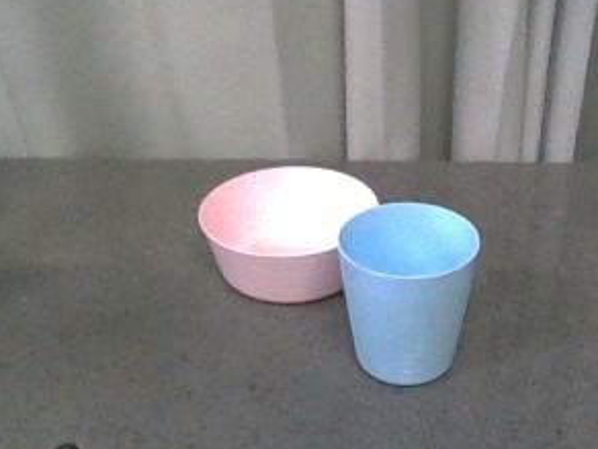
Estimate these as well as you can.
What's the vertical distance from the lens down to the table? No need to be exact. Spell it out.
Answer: thirty-one centimetres
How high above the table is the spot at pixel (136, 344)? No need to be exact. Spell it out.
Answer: zero centimetres
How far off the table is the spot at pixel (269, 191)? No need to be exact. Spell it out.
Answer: three centimetres
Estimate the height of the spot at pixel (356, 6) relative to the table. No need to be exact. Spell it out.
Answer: thirteen centimetres
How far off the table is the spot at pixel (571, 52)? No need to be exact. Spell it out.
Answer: ten centimetres
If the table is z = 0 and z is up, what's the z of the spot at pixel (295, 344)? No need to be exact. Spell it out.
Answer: zero centimetres
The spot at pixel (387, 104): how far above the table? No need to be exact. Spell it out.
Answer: five centimetres
